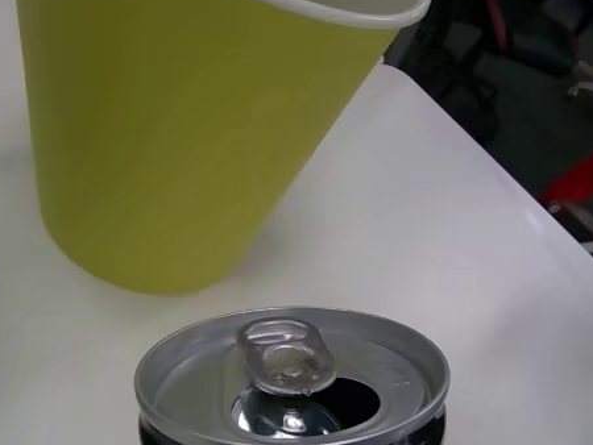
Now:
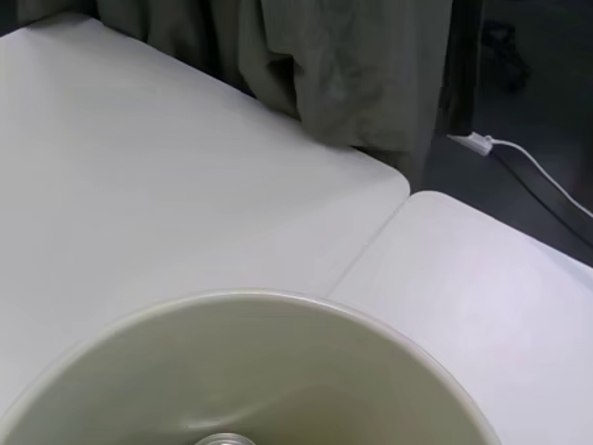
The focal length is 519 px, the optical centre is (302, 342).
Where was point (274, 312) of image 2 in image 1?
out of view
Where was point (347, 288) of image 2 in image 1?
hidden
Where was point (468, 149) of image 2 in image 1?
hidden
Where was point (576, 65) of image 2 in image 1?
[537, 146]
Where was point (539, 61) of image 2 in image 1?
[509, 130]
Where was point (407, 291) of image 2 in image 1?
[359, 113]
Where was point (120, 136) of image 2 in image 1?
out of view
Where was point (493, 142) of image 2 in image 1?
hidden
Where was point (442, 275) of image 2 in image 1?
[390, 118]
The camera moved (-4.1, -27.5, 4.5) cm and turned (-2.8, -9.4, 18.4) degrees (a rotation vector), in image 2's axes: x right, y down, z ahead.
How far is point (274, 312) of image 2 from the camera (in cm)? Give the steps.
Same point in image 1: out of view, so can't triangulate
Depth ≈ 24.6 cm
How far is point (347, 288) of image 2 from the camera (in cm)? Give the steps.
Same point in image 1: hidden, so can't triangulate
Depth ≈ 54.4 cm
